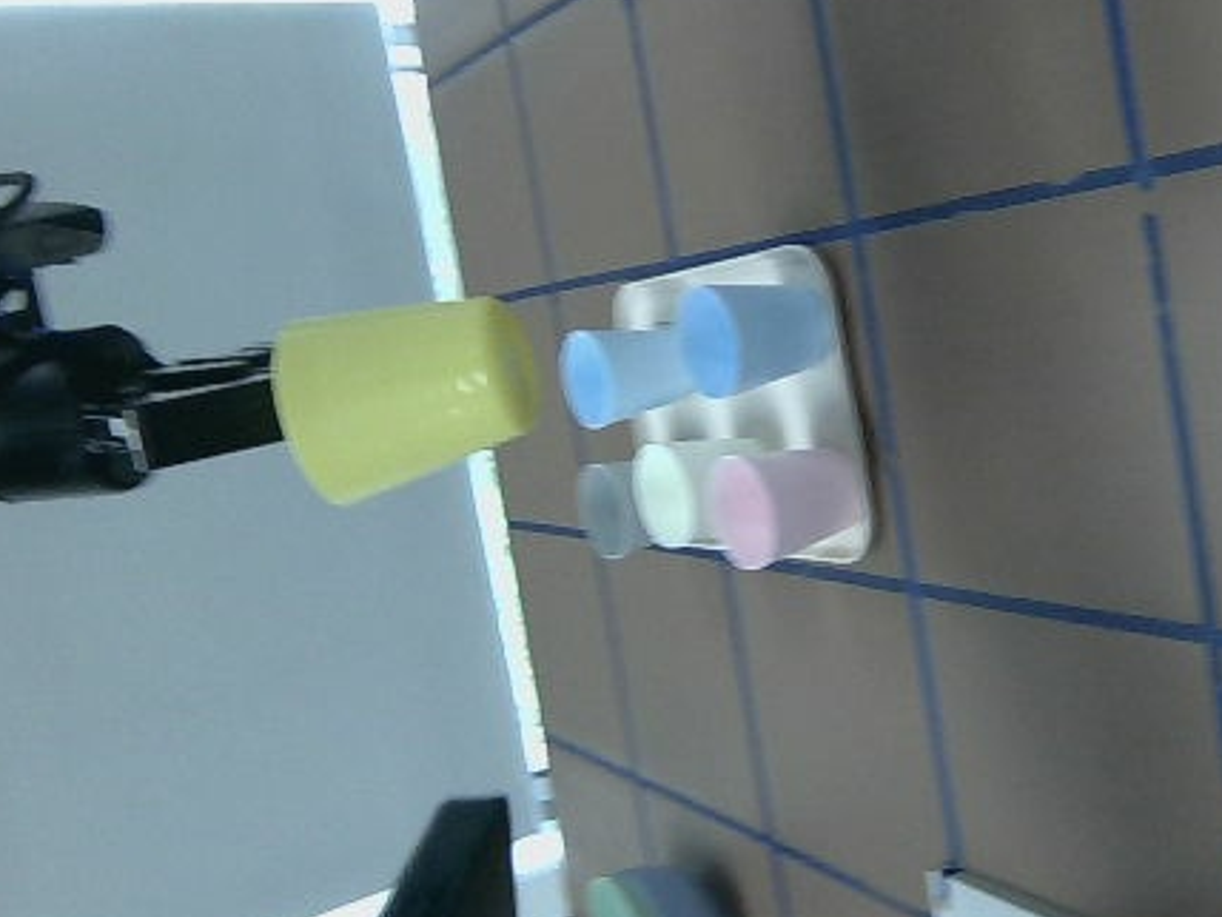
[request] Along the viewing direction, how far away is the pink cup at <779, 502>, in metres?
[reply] 0.845 m
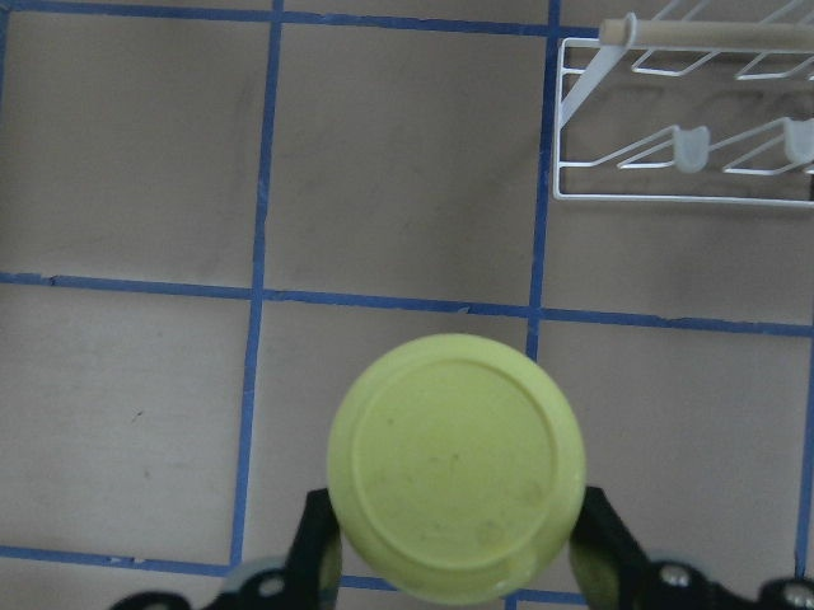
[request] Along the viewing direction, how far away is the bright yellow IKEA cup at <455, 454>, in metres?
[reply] 0.131 m
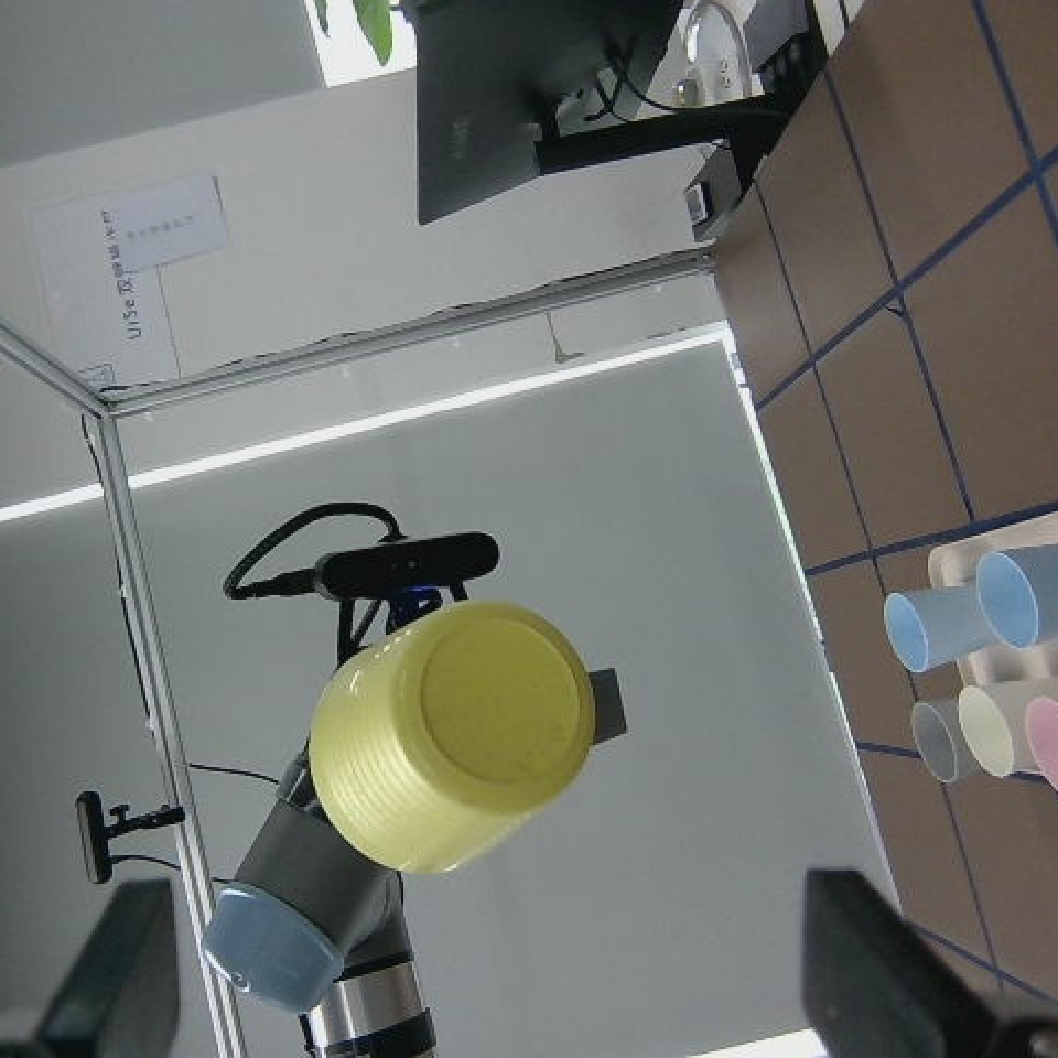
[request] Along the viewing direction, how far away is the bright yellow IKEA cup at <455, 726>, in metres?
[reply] 0.301 m
